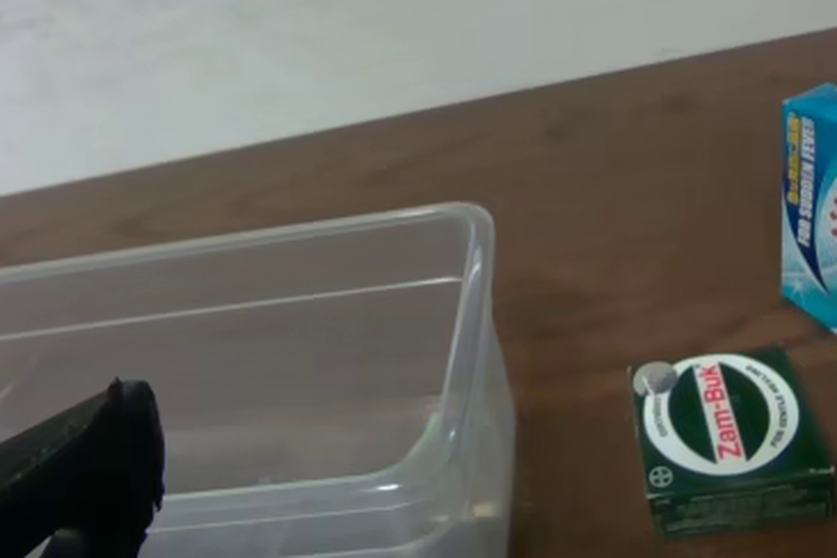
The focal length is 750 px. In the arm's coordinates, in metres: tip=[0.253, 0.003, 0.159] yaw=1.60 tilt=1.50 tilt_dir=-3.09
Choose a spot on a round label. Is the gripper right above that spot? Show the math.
Round label: at (723, 417)
Going straight down, the gripper lands: below the image
Gap right in the image ≈ 0.037 m
Gap up in the image ≈ 0.128 m
Image right, in the arm's axes = (cos(yaw), sin(yaw)) = (cos(1.60), sin(1.60)) = (-0.029, 1.000)
Image up, in the arm's axes = (-sin(yaw), cos(yaw)) = (-1.000, -0.029)
Move = gap right * image right + gap up * image up = 0.037 * (-0.029, 1.000) + 0.128 * (-1.000, -0.029) = (-0.129, 0.033) m
Goal = tip + move = (0.253, 0.003) + (-0.129, 0.033) = (0.124, 0.036) m
Distance to move = sqrt((-0.129)^2 + 0.033^2) = 0.133 m
Lined up (within 0.02 m)? 0.133 >= 0.02, so no
